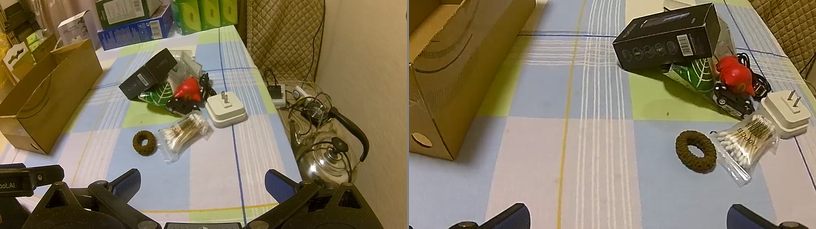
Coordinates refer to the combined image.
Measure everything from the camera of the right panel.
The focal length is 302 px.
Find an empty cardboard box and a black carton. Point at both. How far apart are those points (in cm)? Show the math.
Empty cardboard box: pixel (435, 48), depth ≈ 20.7 cm
Black carton: pixel (669, 41), depth ≈ 34.7 cm
Offset in the image plane ≈ 21.5 cm
Depth offset = 34.7 - 20.7 = 14.0 cm
Straight-line distance = sqrt(offset in the image plane^2 + depth offset^2) = sqrt(21.5^2 + 14.0^2) = 25.7 cm
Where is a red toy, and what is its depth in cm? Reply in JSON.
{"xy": [733, 76], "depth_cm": 37.1}
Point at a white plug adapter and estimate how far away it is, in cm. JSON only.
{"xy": [788, 116], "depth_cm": 35.0}
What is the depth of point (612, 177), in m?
0.296
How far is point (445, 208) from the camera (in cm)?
24.4
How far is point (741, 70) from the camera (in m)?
0.377
